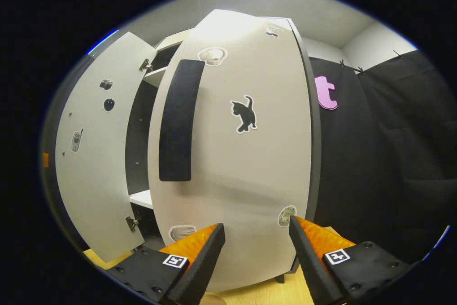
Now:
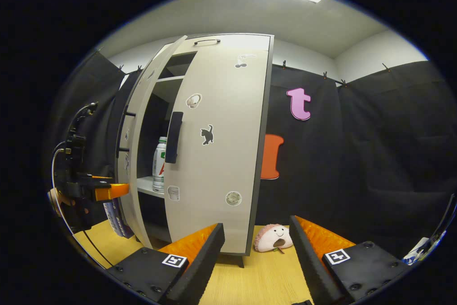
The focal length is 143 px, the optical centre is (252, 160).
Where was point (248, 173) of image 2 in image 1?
[306, 174]
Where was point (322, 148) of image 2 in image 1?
[355, 139]
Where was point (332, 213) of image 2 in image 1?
[367, 210]
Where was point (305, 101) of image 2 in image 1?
[329, 90]
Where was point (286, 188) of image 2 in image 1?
[322, 187]
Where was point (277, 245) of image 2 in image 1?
hidden
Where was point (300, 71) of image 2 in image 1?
[316, 60]
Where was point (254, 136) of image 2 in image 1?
[308, 120]
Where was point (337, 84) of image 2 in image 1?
[356, 72]
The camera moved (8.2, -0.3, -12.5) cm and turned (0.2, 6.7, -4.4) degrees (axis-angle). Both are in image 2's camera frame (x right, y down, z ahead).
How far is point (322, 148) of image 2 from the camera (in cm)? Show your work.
In image 1: (355, 139)
Lens distortion: too large to triangulate
Depth by eye ~ 99.6 cm
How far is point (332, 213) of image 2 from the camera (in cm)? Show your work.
In image 1: (367, 210)
Lens distortion: too large to triangulate
Depth by eye ~ 99.5 cm
